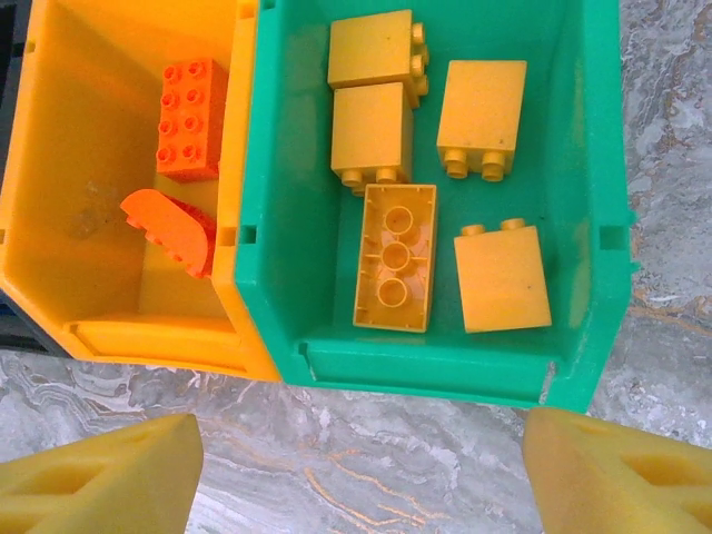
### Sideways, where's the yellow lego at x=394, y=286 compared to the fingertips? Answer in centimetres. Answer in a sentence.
The TCP must translate sideways to align with the yellow lego at x=394, y=286, by 1.5 centimetres right.

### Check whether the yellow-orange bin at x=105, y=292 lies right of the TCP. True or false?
False

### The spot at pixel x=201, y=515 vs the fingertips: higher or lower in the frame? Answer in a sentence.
In the frame, the spot at pixel x=201, y=515 appears lower than the fingertips.

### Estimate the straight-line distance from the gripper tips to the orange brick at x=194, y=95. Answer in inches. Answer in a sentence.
The gap from the gripper tips to the orange brick at x=194, y=95 is around 8.4 inches.

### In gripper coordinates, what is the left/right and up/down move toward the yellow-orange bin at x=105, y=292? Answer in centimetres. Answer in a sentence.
To center the yellow-orange bin at x=105, y=292 on the tool axis, the gripper moves 13.5 centimetres left and 3.8 centimetres down.

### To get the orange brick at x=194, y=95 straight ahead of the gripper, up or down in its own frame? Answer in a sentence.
To aim directly at the orange brick at x=194, y=95, the end effector must shift, in its own frame, up.

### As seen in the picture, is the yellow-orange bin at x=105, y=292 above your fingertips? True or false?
True.

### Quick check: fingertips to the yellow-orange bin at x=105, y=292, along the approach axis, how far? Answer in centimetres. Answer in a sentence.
In the gripper's forward direction, the gap from the tips to the yellow-orange bin at x=105, y=292 measures 13.3 centimetres.

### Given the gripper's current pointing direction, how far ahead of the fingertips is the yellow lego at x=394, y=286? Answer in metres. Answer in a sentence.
Along the tool axis, the yellow lego at x=394, y=286 sits beyond the tool tip by 0.098 metres.

